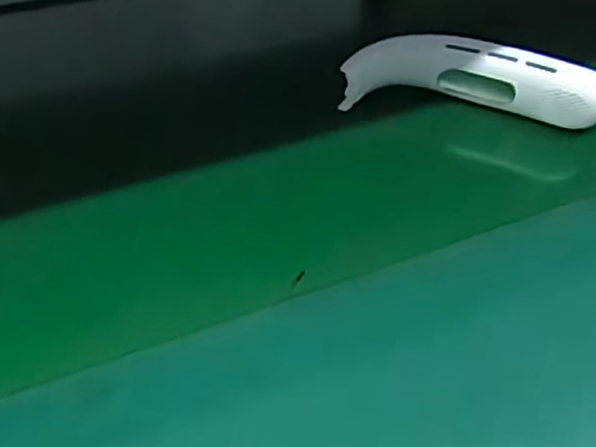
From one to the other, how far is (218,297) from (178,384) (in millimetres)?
75

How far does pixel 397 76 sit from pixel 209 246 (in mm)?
194

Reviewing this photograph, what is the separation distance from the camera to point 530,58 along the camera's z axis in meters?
0.502

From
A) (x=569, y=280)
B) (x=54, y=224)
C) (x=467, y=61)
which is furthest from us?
(x=569, y=280)

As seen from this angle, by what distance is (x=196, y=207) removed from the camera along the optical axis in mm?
503

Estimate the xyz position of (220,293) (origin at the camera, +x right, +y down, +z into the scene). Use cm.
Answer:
(-6.0, 5.4, 51.6)

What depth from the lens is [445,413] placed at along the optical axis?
738 mm

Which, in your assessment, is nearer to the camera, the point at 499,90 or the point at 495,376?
the point at 499,90

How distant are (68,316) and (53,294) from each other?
0.018 m

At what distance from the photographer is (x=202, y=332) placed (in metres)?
0.511

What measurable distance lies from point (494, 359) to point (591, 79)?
0.337 meters

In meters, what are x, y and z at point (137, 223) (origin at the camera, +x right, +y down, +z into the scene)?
(-0.116, 0.000, 0.485)

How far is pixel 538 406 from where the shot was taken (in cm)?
69.4

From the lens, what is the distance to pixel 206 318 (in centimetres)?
51.1

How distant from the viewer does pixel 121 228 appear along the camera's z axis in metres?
0.481

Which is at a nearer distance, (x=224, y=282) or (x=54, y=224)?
(x=54, y=224)

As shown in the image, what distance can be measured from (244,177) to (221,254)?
0.062 meters

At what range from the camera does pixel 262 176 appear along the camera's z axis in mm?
519

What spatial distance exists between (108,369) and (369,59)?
29.9 cm

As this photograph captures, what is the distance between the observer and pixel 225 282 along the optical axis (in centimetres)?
51.9

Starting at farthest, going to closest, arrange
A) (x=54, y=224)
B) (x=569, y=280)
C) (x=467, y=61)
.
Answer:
1. (x=569, y=280)
2. (x=467, y=61)
3. (x=54, y=224)

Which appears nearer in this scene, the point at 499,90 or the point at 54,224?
the point at 54,224

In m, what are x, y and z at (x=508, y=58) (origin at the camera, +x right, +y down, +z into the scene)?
(0.155, -0.121, 0.506)
